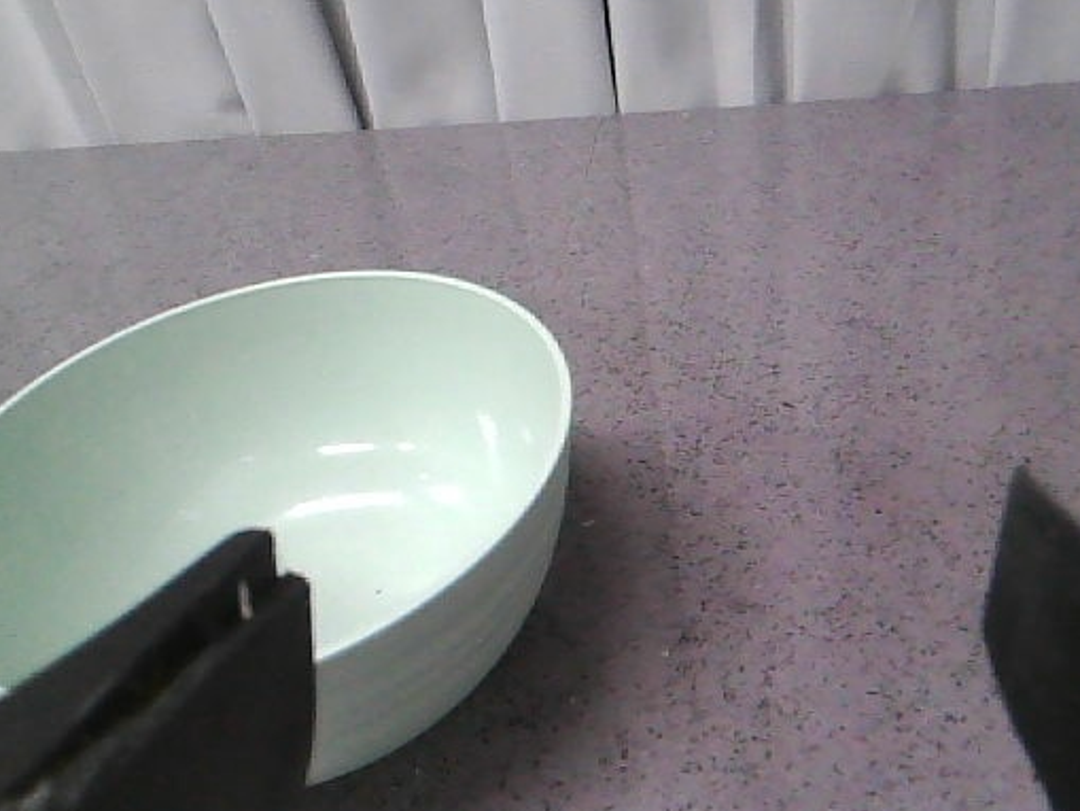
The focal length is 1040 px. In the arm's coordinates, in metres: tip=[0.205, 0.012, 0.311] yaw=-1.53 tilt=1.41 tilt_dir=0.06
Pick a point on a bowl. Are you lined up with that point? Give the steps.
Bowl: pixel (366, 417)
Where the gripper would land if lowered straight down: below the image
Error right in the image ≈ -0.128 m
Error up in the image ≈ 0.257 m
Image right, in the arm's axes = (cos(yaw), sin(yaw)) = (cos(-1.53), sin(-1.53)) = (0.041, -0.999)
Image up, in the arm's axes = (-sin(yaw), cos(yaw)) = (0.999, 0.041)
Move = error right × image right + error up × image up = -0.128 × (0.041, -0.999) + 0.257 × (0.999, 0.041) = (0.251, 0.138) m
New position = tip + move = (0.205, 0.012) + (0.251, 0.138) = (0.456, 0.150) m
Length of the move = √(0.251² + 0.138²) = 0.286 m
Lined up (within 0.02 m)? 0.286 ≥ 0.02, so no
